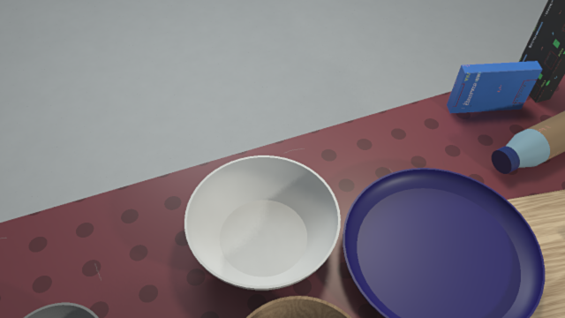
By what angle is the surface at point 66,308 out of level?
82 degrees
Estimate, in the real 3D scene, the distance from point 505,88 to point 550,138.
8.9 centimeters
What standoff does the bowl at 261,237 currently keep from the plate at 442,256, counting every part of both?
1.3 centimeters
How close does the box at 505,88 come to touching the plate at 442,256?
11.7 centimeters
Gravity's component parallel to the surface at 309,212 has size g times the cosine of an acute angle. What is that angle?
45 degrees
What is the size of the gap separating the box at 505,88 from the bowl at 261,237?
22.9 centimeters
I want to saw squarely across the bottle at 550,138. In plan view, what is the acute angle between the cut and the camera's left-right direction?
61 degrees
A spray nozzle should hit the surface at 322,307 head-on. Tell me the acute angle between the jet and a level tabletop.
31 degrees
